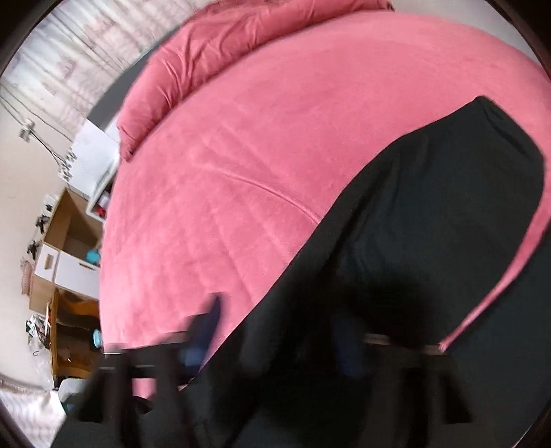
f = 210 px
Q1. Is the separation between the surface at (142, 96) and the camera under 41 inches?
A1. Yes.

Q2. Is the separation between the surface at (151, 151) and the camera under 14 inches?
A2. No.

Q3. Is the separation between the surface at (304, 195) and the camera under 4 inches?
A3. No.

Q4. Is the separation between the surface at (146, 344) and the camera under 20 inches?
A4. Yes.

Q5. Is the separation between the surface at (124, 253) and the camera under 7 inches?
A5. No.

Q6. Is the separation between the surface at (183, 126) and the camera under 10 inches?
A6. No.

